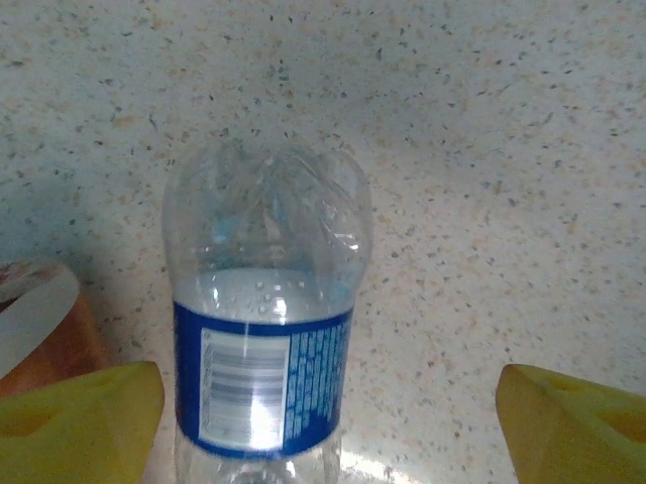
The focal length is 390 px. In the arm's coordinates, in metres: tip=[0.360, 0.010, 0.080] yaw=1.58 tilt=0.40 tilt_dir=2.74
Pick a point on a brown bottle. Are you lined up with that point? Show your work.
Brown bottle: pixel (40, 323)
Spot straight below the gripper: (318, 357)
Offset right in the image ≈ -0.074 m
Offset up in the image ≈ 0.012 m
Image right, in the arm's axes = (cos(yaw), sin(yaw)) = (cos(1.58), sin(1.58)) = (-0.009, 1.000)
Image up, in the arm's axes = (-sin(yaw), cos(yaw)) = (-1.000, -0.009)
Move = offset right * image right + offset up * image up = -0.074 * (-0.009, 1.000) + 0.012 * (-1.000, -0.009) = (-0.011, -0.074) m
Goal = tip + move = (0.360, 0.010) + (-0.011, -0.074) = (0.349, -0.064) m
Distance to move = sqrt((-0.011)^2 + (-0.074)^2) = 0.075 m
Lined up (within 0.02 m)? 0.075 >= 0.02, so no
